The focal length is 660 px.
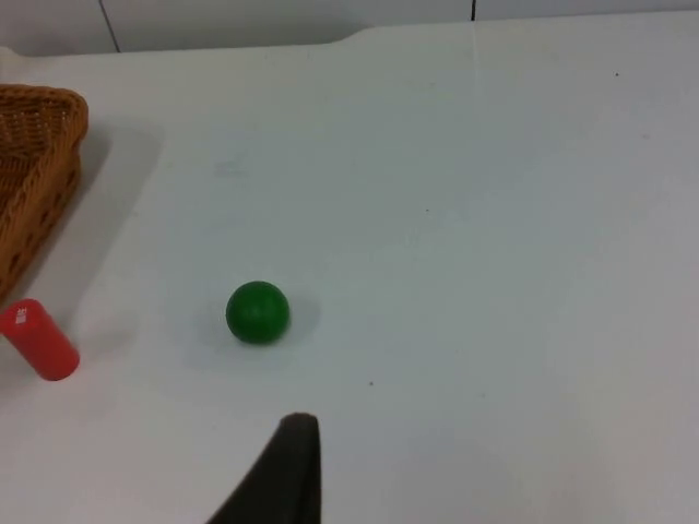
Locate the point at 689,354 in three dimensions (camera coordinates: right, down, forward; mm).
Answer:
(227, 49, 448)

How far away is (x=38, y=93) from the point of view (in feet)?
1.941

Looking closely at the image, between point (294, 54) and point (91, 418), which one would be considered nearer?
point (91, 418)

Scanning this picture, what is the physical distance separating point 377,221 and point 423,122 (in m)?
0.137

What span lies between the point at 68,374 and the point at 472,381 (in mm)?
281

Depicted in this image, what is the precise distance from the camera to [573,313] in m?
0.475

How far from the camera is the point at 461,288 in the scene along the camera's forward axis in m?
0.497

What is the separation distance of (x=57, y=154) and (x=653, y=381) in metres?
0.468

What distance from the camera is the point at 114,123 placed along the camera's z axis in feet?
2.184

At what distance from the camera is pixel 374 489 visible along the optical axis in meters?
0.402

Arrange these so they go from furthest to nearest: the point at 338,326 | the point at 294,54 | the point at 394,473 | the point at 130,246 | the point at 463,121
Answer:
the point at 294,54 > the point at 463,121 > the point at 130,246 > the point at 338,326 > the point at 394,473

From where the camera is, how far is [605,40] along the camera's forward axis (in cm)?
69.8

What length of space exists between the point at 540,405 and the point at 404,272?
144 mm

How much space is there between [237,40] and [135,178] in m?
0.252

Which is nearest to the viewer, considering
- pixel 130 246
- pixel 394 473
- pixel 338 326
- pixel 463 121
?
pixel 394 473

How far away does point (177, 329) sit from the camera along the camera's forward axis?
49.3 cm

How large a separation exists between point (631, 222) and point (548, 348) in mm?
145

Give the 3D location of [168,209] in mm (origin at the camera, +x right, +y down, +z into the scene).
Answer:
(-156, -63, 579)

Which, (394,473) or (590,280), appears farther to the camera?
(590,280)

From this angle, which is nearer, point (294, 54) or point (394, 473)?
point (394, 473)

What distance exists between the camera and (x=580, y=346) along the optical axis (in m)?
0.457

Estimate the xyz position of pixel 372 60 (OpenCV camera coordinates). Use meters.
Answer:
(0.026, -0.233, 0.707)

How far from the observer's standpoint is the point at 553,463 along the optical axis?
1.328 feet
